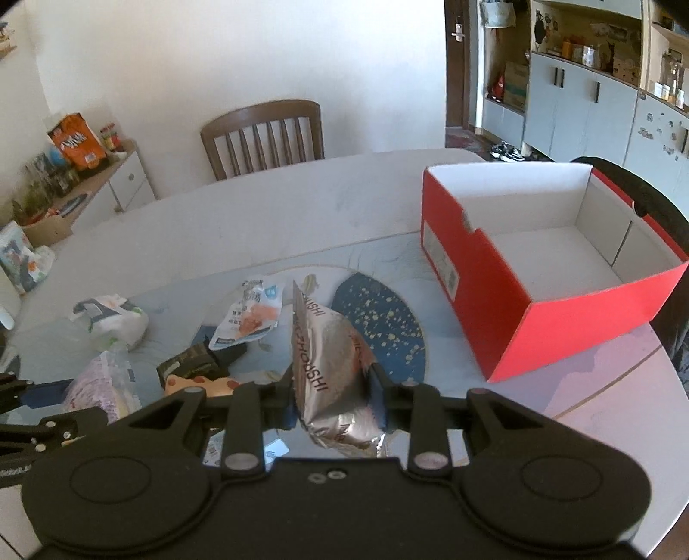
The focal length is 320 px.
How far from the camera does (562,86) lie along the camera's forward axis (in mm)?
1452

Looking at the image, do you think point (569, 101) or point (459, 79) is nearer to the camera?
point (569, 101)

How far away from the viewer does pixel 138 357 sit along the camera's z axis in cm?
32.1

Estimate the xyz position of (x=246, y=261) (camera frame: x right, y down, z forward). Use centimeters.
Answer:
(-12.3, -4.6, 41.7)

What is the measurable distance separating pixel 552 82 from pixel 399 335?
8.062ft

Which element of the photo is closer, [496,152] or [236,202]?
[236,202]

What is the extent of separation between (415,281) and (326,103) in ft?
3.41

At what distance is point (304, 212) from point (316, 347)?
1.302 ft

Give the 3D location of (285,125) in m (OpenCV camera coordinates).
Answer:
(-0.206, -0.650, 1.095)

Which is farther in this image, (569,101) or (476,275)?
(569,101)

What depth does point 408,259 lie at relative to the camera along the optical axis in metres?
0.39

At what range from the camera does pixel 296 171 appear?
0.60 m

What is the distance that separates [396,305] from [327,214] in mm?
205

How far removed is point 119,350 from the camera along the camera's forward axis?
227 mm

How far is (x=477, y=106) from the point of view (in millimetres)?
2500

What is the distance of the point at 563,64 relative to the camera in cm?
133.2

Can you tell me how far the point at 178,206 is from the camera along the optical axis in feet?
1.85
